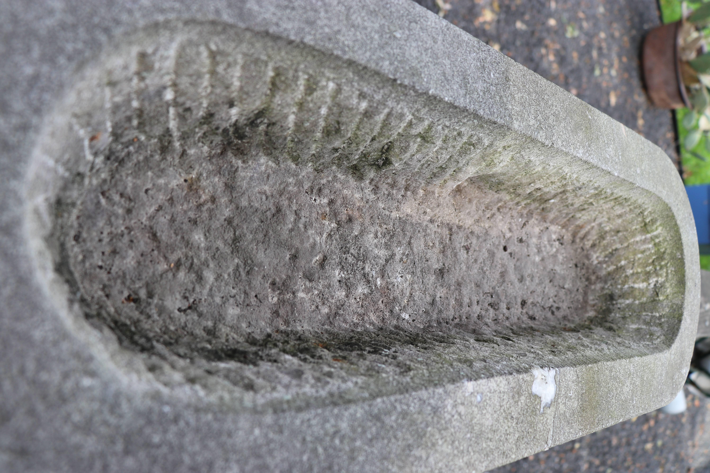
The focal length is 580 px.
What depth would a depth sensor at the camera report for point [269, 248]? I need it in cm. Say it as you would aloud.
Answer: Ninety-eight centimetres
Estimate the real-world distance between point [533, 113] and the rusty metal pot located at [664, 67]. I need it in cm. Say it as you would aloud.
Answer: One hundred four centimetres
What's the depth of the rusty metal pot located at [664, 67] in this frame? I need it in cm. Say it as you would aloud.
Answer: One hundred seventy-five centimetres
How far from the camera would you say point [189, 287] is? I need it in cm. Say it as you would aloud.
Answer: Ninety-two centimetres
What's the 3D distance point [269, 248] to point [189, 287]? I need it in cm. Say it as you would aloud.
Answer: Fifteen centimetres
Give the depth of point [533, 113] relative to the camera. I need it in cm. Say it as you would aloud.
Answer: Ninety-eight centimetres
